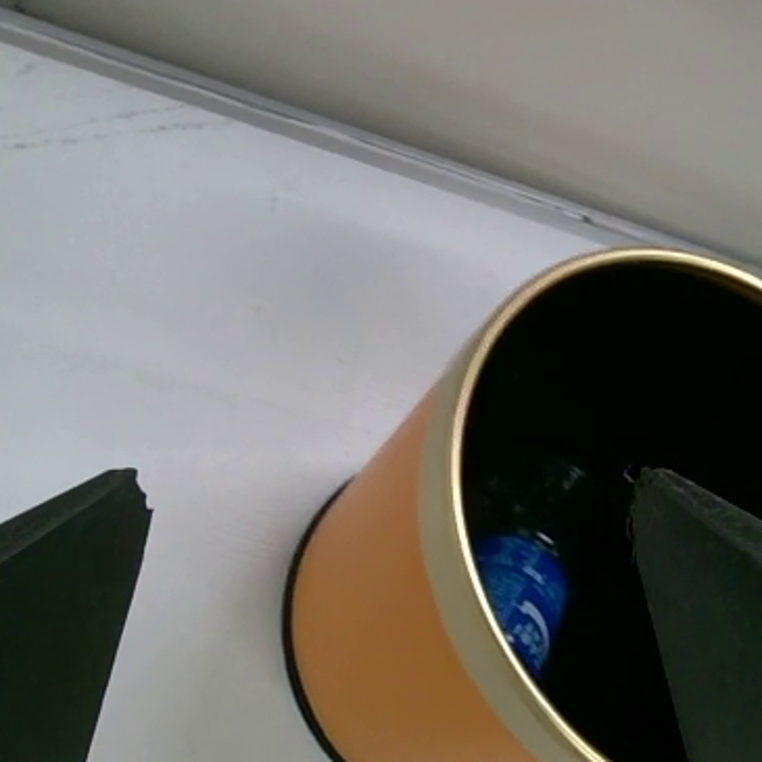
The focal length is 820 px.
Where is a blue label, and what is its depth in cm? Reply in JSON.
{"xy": [520, 568], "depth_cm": 42.2}
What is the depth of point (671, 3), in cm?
55.9
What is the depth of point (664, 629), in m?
0.132
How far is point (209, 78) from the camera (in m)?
0.658
